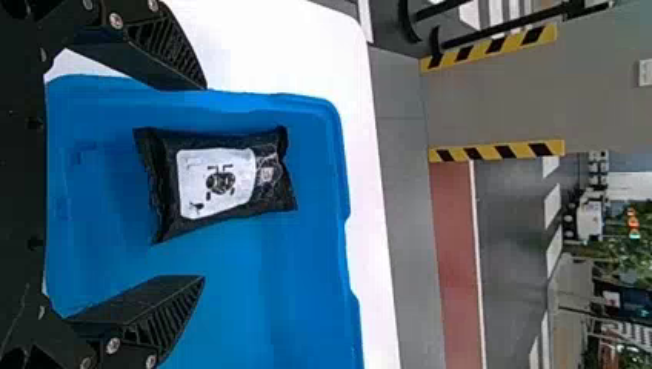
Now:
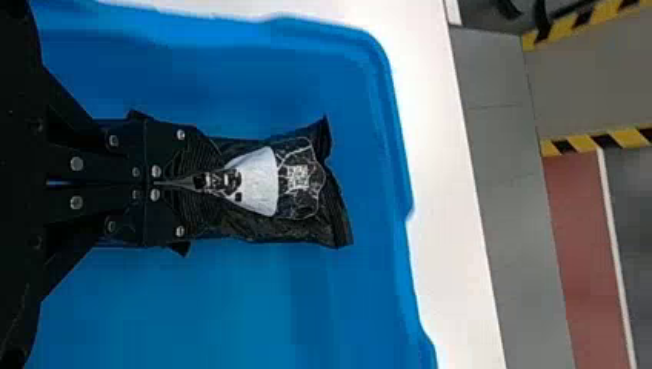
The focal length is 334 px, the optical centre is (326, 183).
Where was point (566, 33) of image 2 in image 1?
[451, 64]
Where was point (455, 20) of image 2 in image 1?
[369, 39]
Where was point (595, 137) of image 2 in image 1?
[467, 150]
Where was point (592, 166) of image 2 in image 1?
[465, 173]
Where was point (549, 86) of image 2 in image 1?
[437, 105]
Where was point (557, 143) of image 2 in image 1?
[441, 152]
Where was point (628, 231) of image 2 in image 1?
[485, 226]
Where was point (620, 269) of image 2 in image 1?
[479, 256]
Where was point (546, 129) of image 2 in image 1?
[434, 141]
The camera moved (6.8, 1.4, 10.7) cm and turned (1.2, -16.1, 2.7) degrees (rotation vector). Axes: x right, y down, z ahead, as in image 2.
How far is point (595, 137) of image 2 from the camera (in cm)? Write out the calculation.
Same point in image 1: (467, 150)
Lens distortion: small
Without the rotation = (467, 150) rotated by (-1.2, 16.1, -2.7) degrees = (594, 141)
Shift in y = 141 − 137 = 4 px, too small to triangulate
Depth ≈ 172.2 cm
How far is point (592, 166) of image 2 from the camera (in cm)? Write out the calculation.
Same point in image 1: (465, 173)
Lens distortion: small
Without the rotation = (465, 173) rotated by (-1.2, 16.1, -2.7) degrees = (593, 169)
Shift in y = 169 − 166 = 3 px, too small to triangulate
Depth ≈ 239.6 cm
